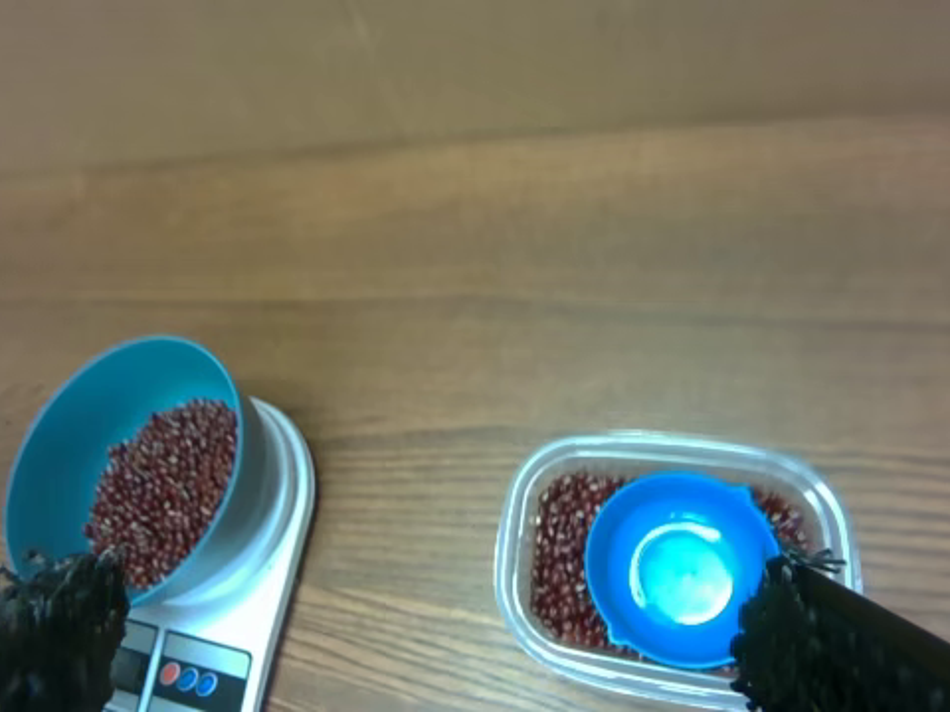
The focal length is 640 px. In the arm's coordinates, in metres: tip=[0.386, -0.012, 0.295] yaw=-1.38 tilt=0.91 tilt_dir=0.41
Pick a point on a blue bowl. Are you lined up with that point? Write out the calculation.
Blue bowl: pixel (679, 544)
Spot straight below the gripper: (581, 644)
Offset right in the picture ≈ 0.054 m
Offset up in the picture ≈ 0.050 m
Picture right, in the arm's axes = (cos(yaw), sin(yaw)) = (cos(-1.38), sin(-1.38)) = (0.190, -0.982)
Picture up, in the arm's axes = (-sin(yaw), cos(yaw)) = (0.982, 0.190)
Move = offset right × picture right + offset up × picture up = 0.054 × (0.190, -0.982) + 0.050 × (0.982, 0.190) = (0.059, -0.044) m
New position = tip + move = (0.386, -0.012) + (0.059, -0.044) = (0.445, -0.056) m
Length of the move = √(0.059² + (-0.044)²) = 0.074 m
Lined up (within 0.02 m)? 0.074 ≥ 0.02, so no
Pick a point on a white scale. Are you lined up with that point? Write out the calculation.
White scale: pixel (192, 665)
Spot straight below the gripper: (581, 644)
Offset right in the picture ≈ -0.243 m
Offset up in the picture ≈ -0.012 m
Picture right, in the arm's axes = (cos(yaw), sin(yaw)) = (cos(-1.38), sin(-1.38)) = (0.190, -0.982)
Picture up, in the arm's axes = (-sin(yaw), cos(yaw)) = (0.982, 0.190)
Move = offset right × picture right + offset up × picture up = -0.243 × (0.190, -0.982) + (-0.012) × (0.982, 0.190) = (-0.058, 0.236) m
New position = tip + move = (0.386, -0.012) + (-0.058, 0.236) = (0.328, 0.224) m
Length of the move = √((-0.058)² + 0.236²) = 0.243 m
Lined up (within 0.02 m)? 0.243 ≥ 0.02, so no
